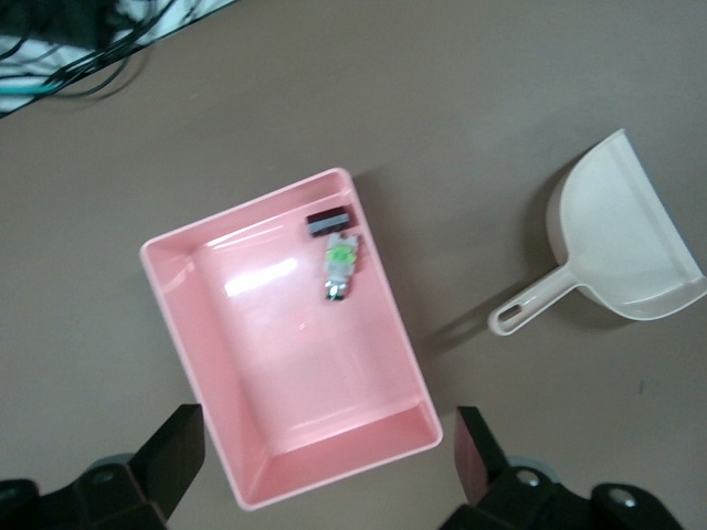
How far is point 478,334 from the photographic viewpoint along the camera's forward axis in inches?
22.11

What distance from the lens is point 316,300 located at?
0.561 metres

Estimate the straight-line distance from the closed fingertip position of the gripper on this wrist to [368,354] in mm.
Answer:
402

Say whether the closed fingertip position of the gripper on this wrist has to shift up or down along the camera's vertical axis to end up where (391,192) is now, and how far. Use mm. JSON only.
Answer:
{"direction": "up", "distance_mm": 162}

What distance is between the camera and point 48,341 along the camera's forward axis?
0.569m

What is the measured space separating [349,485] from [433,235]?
1.151 feet

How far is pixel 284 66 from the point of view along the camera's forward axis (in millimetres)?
553

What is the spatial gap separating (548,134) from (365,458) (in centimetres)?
46.3

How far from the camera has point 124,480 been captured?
10.3 centimetres

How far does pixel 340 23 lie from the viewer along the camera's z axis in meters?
0.551

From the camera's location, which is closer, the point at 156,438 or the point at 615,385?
the point at 156,438

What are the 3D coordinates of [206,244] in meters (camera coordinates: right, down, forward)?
(-0.197, -0.033, 0.558)

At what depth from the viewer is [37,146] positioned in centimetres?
56.1

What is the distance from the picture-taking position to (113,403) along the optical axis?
22.48 inches

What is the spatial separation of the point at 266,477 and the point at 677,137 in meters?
0.678

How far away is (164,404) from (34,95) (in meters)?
0.442

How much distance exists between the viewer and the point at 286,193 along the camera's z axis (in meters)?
0.473

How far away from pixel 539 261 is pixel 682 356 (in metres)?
0.228

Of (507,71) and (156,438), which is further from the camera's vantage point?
(507,71)

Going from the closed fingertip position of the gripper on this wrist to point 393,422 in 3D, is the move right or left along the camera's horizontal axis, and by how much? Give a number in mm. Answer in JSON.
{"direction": "right", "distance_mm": 57}

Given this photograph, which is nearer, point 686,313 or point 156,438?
point 156,438

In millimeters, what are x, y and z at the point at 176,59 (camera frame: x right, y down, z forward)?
(-236, -276, 555)

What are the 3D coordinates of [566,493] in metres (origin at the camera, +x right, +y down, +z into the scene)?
(0.053, 0.056, 0.107)

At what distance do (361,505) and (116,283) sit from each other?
0.442 meters

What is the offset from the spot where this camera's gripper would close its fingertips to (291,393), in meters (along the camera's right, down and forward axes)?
(-0.077, 0.102, 0.402)
